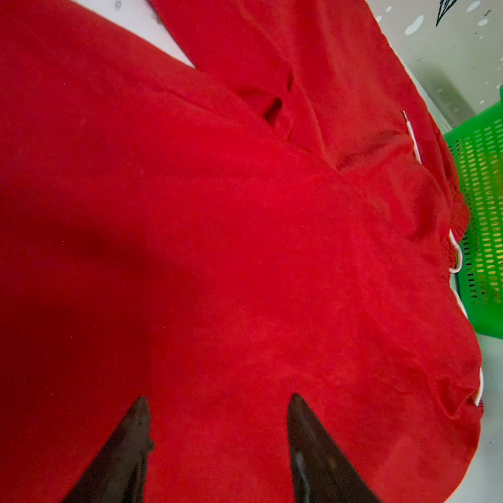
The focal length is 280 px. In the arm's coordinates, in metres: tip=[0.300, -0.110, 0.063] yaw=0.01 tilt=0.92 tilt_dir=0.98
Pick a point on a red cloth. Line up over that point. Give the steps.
Red cloth: pixel (86, 242)
Going straight down, the gripper lands at: (152, 384)
Offset right in the image: about -0.034 m
Offset up in the image: about 0.059 m
Image right, in the arm's axes = (cos(yaw), sin(yaw)) = (cos(0.01), sin(0.01)) = (1.000, 0.010)
Image up, in the arm's axes = (-sin(yaw), cos(yaw)) = (-0.010, 1.000)
Move = offset right * image right + offset up * image up = -0.034 * (1.000, 0.010) + 0.059 * (-0.010, 1.000) = (-0.035, 0.059) m
Target = tip + move = (0.300, -0.110) + (-0.035, 0.059) = (0.265, -0.051) m
Distance to move = sqrt((-0.035)^2 + 0.059^2) = 0.069 m
Lined up already (within 0.02 m)? 0.069 >= 0.02, so no
